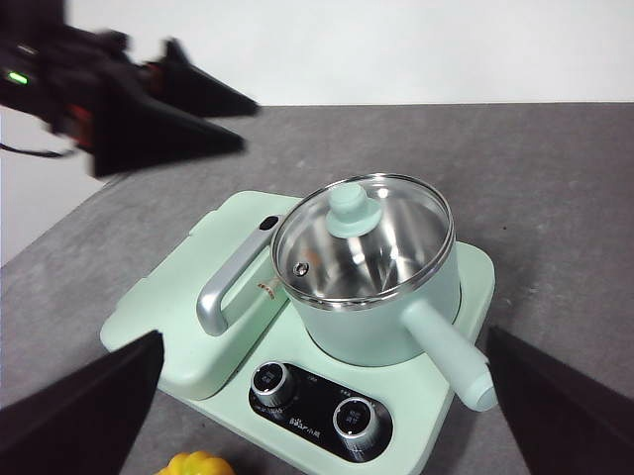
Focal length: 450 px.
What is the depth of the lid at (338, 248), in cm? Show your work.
Physical span: about 15.3 cm
Opposite edges: (277, 272), (448, 208)
Span in the image = sqrt((448 - 277)^2 + (272 - 208)^2) = 183 px
Distance from the camera = focal length * physical span / span in the image = 450 * 15.3 / 183 = 37.6 cm
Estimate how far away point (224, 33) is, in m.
0.931
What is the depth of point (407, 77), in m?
0.794
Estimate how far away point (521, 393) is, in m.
0.102
